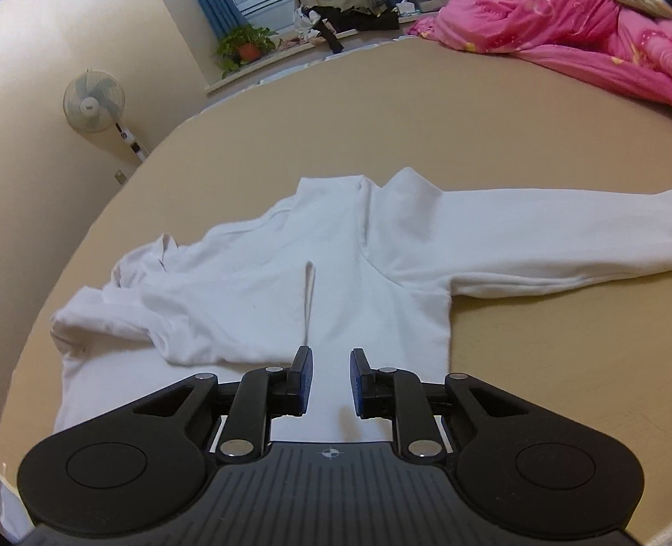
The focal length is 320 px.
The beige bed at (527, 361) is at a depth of 7 in.
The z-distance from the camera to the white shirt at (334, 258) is 11 in.
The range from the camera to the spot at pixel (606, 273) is 8 in.
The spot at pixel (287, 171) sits 19 in from the camera.
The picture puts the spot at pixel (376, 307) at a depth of 10 in.
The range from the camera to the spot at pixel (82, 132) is 56 in.
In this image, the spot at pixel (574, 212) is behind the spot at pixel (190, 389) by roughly 6 in.
